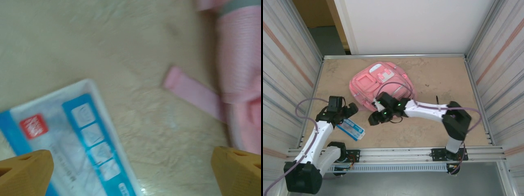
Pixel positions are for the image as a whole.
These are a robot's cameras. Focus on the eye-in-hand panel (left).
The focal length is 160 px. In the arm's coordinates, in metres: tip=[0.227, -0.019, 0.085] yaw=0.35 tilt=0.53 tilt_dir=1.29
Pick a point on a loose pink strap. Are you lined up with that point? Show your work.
Loose pink strap: pixel (191, 91)
Spot straight below the gripper: (107, 129)
Gap right in the image: about 0.098 m
Gap up in the image: about 0.036 m
Image right, in the arm's axes = (cos(yaw), sin(yaw)) = (cos(0.35), sin(0.35)) = (0.939, 0.343)
Image up, in the arm's axes = (-sin(yaw), cos(yaw)) = (-0.343, 0.939)
Move = gap right * image right + gap up * image up = 0.098 * (0.939, 0.343) + 0.036 * (-0.343, 0.939) = (0.080, 0.067) m
Goal = tip + move = (0.227, -0.019) + (0.080, 0.067) = (0.307, 0.048) m
Length of the move = sqrt(0.080^2 + 0.067^2) = 0.104 m
Lined up (within 0.02 m)? 0.104 >= 0.02, so no
